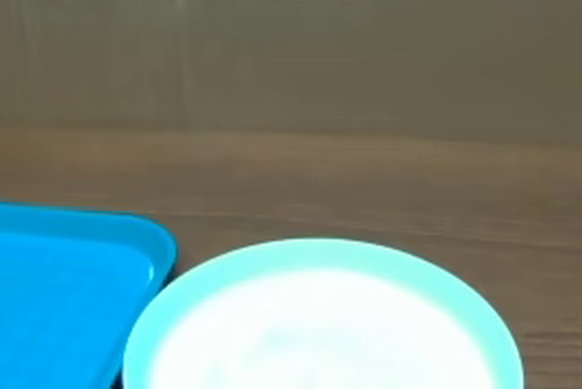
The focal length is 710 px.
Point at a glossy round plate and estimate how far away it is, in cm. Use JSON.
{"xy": [322, 377], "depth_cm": 34.3}
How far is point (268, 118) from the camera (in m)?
0.643
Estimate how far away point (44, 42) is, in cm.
64.9
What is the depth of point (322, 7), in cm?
59.3
